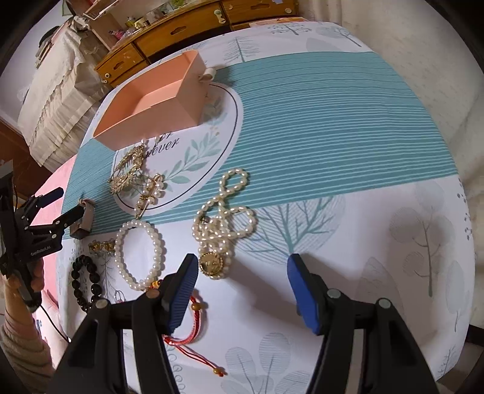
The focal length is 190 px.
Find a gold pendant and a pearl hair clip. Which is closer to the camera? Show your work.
Gold pendant: at (210, 263), depth ~ 13.9 cm
Pearl hair clip: at (150, 194), depth ~ 18.2 cm
Comparison: 13.9 < 18.2
Closer to the camera: gold pendant
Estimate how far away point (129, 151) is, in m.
0.21
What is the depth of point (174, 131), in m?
0.20
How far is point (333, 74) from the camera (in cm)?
16.8
